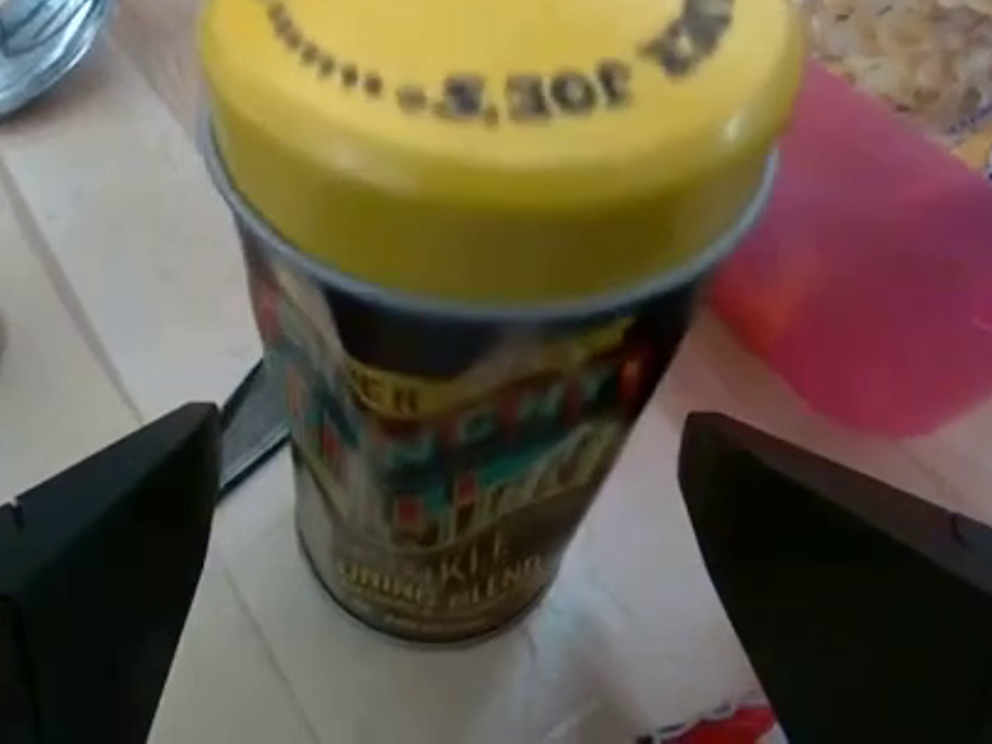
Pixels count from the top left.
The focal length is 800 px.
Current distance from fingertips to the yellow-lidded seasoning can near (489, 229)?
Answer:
The fingertips are 63mm from the yellow-lidded seasoning can near (489, 229).
